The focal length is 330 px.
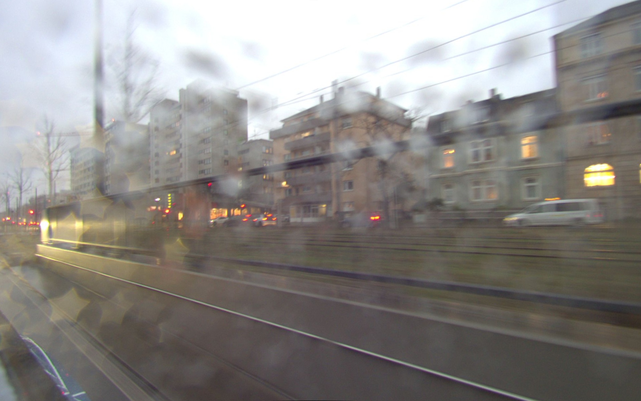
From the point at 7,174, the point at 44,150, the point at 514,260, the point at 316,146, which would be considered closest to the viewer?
the point at 514,260

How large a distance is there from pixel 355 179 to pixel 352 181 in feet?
2.80

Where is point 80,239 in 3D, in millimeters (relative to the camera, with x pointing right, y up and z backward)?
(-4926, -818, -6988)

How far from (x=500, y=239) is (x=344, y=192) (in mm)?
34393

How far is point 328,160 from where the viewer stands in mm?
46966

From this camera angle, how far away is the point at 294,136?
5367cm

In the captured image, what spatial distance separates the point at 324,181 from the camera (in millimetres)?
48865

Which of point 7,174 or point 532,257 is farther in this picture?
point 7,174

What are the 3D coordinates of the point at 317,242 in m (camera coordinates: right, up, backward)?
(0.06, -1.44, -11.35)

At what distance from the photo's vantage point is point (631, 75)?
2463mm

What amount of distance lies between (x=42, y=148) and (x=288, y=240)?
12798 mm

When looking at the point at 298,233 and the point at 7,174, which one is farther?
the point at 7,174

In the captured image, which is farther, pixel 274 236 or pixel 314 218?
pixel 314 218

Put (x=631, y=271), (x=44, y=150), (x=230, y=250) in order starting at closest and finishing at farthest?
1. (x=631, y=271)
2. (x=230, y=250)
3. (x=44, y=150)

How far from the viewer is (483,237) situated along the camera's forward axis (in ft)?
37.4

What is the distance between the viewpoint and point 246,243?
12.0 metres

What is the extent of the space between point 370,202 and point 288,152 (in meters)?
17.8

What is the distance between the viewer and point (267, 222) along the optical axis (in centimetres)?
3643

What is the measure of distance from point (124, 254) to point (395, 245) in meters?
7.20

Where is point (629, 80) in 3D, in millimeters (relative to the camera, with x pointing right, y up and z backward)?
(2318, 852, -2458)

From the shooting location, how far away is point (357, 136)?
43275mm

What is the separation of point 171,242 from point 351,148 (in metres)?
32.8

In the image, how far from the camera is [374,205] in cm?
4369
